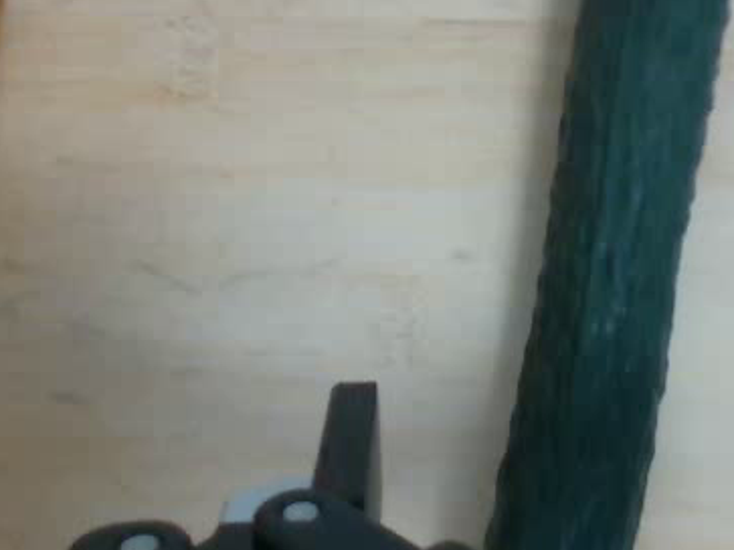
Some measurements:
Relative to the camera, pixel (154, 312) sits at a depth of 325 mm.
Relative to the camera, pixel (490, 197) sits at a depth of 332 mm.
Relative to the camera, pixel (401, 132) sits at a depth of 336 mm.
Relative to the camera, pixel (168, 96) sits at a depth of 337 mm.
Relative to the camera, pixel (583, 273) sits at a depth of 295 mm.
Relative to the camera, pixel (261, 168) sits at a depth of 333 mm.
